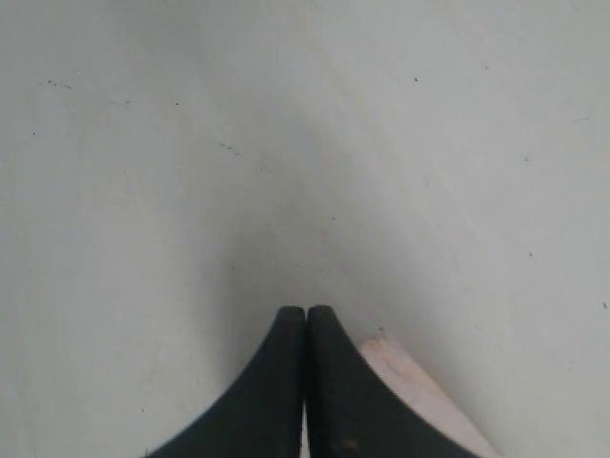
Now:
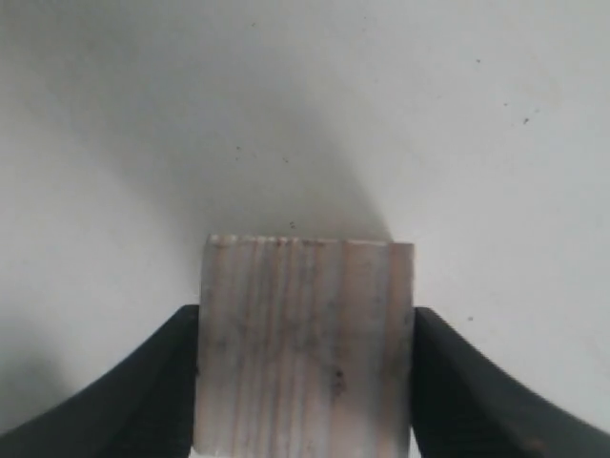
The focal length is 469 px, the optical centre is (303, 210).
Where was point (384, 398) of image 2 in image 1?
on the gripper
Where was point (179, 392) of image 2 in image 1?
on the gripper
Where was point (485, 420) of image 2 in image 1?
on the gripper
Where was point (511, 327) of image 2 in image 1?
out of view
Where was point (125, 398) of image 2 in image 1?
on the gripper
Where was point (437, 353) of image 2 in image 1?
on the gripper
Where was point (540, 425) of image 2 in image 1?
on the gripper
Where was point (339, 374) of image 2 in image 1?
on the gripper
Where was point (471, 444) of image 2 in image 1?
on the gripper
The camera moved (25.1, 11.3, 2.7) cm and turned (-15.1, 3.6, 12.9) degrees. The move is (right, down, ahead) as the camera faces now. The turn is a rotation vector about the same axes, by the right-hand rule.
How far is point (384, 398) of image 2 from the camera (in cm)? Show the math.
Match in image 1: it moves with the camera, so can't triangulate
Depth by eye ≈ 7.7 cm
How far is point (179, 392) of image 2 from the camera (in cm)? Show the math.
Match in image 1: it moves with the camera, so can't triangulate
Depth by eye ≈ 9.3 cm
